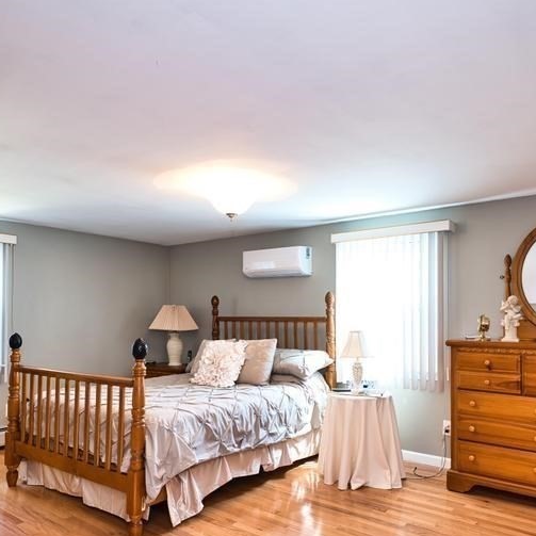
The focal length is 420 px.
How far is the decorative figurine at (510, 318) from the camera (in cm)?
315.7
